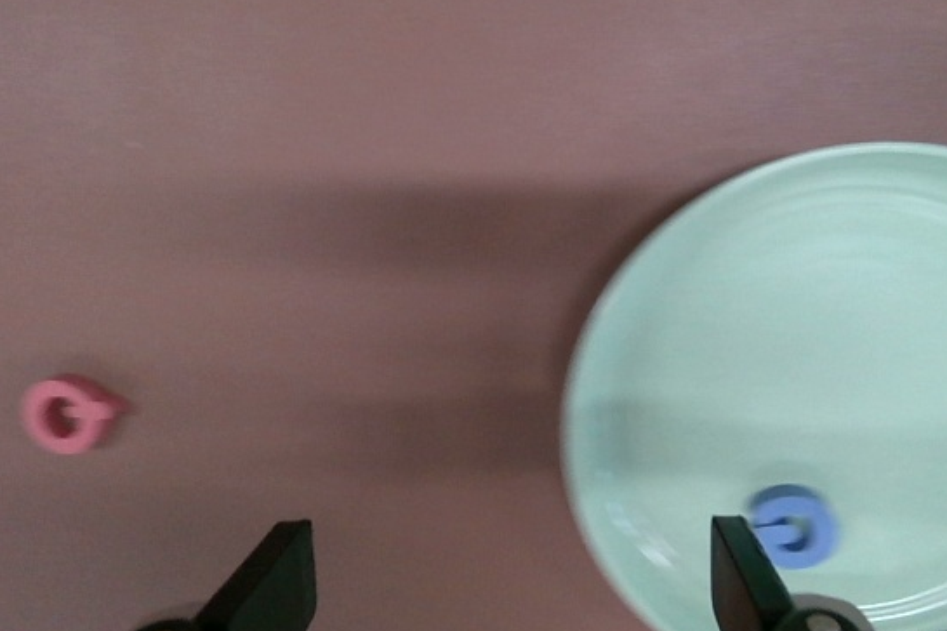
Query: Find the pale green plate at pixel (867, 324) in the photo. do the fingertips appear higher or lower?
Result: lower
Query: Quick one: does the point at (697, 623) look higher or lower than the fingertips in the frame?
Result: lower
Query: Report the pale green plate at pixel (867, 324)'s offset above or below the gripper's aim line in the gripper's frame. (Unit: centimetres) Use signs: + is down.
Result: -3.7
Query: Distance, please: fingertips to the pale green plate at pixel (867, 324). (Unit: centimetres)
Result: 14.7
